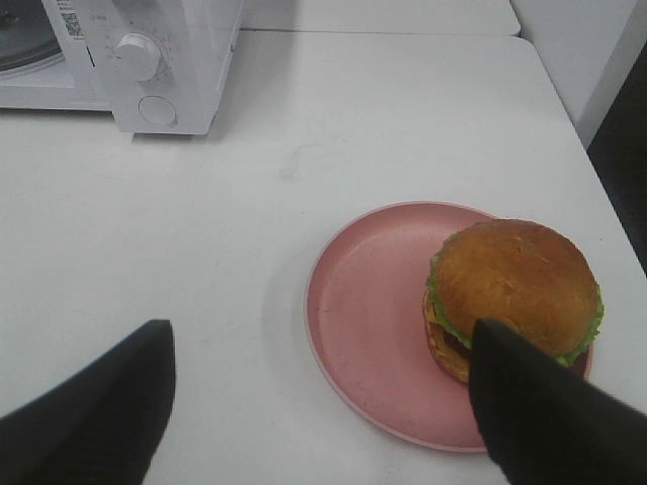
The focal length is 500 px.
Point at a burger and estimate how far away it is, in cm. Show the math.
Location: (516, 283)
Endpoints: (423, 310), (597, 282)
Size in the image = sqrt((597 - 423)**2 + (310 - 282)**2) = 176 px
Physical size ~ 10.7 cm
Depth = focal length * physical size / size in the image = 500 * 10.7 / 176 = 30.4 cm
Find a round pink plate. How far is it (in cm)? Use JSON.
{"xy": [363, 313], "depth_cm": 38.7}
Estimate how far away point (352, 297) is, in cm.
39.6
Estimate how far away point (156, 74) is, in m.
0.464
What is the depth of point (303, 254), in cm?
43.5
